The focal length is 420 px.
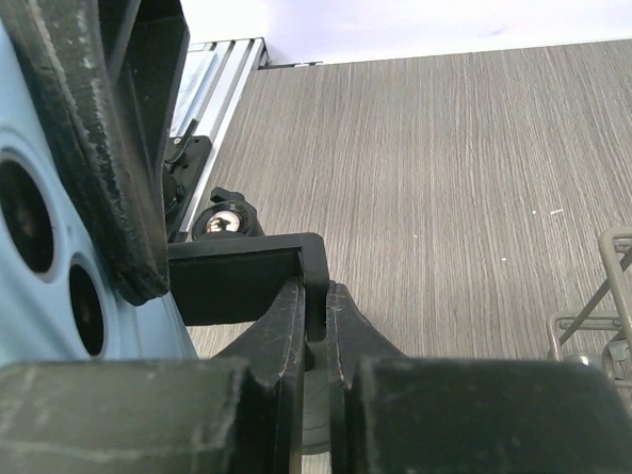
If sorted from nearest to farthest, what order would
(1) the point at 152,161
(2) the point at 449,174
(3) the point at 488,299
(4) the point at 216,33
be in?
(1) the point at 152,161, (3) the point at 488,299, (2) the point at 449,174, (4) the point at 216,33

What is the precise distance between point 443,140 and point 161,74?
358mm

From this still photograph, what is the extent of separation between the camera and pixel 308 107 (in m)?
0.49

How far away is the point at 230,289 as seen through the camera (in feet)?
0.48

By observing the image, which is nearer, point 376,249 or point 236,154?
point 376,249

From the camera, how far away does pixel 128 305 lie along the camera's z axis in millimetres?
78

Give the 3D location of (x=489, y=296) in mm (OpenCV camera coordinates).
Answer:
(131, 45, 311)

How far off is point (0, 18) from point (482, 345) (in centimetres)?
30.2

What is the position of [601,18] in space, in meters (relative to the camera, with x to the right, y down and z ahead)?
(0.353, -0.270, 0.506)

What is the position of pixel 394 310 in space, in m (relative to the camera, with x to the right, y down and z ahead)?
(0.061, 0.056, 0.319)

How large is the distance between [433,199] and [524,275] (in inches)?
4.03

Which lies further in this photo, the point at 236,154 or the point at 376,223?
the point at 236,154

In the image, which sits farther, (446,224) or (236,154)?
(236,154)

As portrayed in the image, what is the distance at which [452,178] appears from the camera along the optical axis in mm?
384

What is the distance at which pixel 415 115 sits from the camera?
1.456 ft

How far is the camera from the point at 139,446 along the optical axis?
1.17 inches

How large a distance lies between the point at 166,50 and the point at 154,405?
9.9cm

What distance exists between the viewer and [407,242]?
35.3cm

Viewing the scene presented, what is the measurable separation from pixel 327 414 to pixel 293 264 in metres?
0.17

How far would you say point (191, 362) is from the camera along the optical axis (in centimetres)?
3.5

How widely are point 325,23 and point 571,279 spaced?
452 millimetres

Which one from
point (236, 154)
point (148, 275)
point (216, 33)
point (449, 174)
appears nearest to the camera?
point (148, 275)

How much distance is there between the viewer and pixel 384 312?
0.32 m
